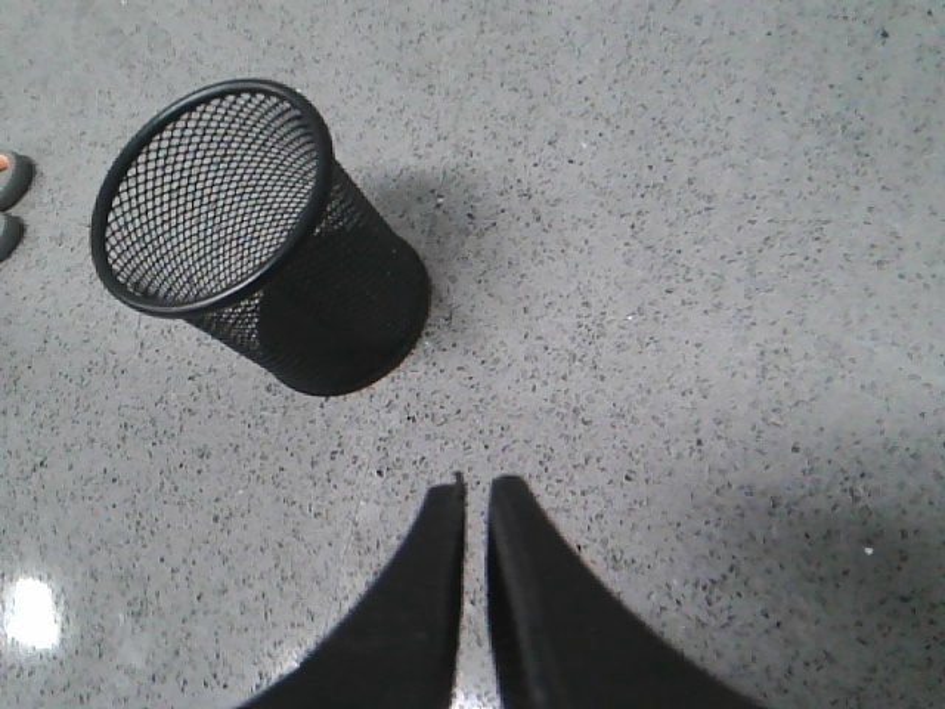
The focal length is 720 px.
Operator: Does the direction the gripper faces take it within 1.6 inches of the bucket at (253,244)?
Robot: nope
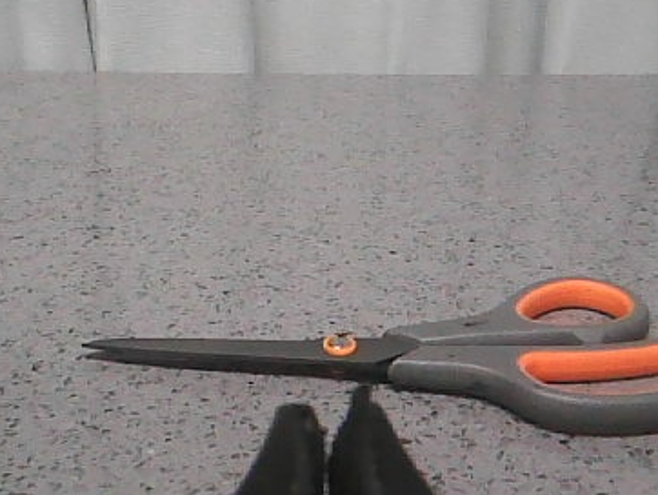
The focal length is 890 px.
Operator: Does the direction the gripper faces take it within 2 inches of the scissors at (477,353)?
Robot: nope
